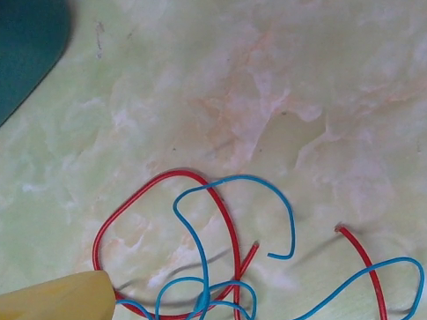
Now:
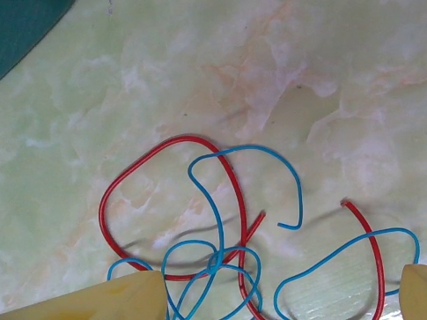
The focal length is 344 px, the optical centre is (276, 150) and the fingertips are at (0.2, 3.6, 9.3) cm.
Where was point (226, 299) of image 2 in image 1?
out of view
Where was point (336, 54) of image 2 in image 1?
[319, 78]
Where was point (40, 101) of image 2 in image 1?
[35, 147]
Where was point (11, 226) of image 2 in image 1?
[9, 273]
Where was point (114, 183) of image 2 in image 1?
[107, 223]
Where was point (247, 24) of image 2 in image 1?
[229, 56]
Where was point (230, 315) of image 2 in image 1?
out of view
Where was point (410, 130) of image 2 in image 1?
[400, 148]
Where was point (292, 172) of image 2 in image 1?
[283, 200]
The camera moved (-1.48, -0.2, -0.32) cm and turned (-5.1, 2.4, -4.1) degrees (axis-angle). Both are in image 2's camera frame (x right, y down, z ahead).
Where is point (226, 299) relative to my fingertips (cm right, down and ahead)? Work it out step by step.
In image 1: out of view, so can't triangulate
Estimated depth ≈ 20.1 cm
Right of the camera = (x - centre x) * depth / focal length = (226 - 276) * 20.1 / 344 = -2.9 cm
Down from the camera = (y - centre y) * depth / focal length = (299 - 150) * 20.1 / 344 = 8.7 cm
Offset = (right, down, depth) - fingertips = (-2.9, 8.7, 20.1) - (0.2, 3.6, 9.3) = (-3.1, 5.1, 10.8) cm
Between the fingers? no
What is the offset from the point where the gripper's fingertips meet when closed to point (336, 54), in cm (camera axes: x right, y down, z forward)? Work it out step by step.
In image 1: (319, 78)
Lens distortion: small
Without the rotation = (319, 78) rotated by (5.1, -2.4, 4.1) degrees = (311, 49)
Parallax in x = 311 - 336 = -25 px
Pixels from centre = 311 - 276 = 35 px
Depth = (focal length * move right - pixels from centre * move ahead) / parallax = (344 * (-1.48) - 35 * (-0.32)) / (-25) = (-509.12 - (-11.2)) / (-25) = -497.92 / (-25) = 19.9 cm
Right of the camera = (x - centre x) * depth / focal length = (336 - 276) * 19.9 / 344 = 3.5 cm
Down from the camera = (y - centre y) * depth / focal length = (54 - 150) * 19.9 / 344 = -5.6 cm
Offset = (right, down, depth) - fingertips = (3.5, -5.6, 19.9) - (0.2, 3.6, 9.3) = (3.3, -9.2, 10.6) cm
Between the fingers? no
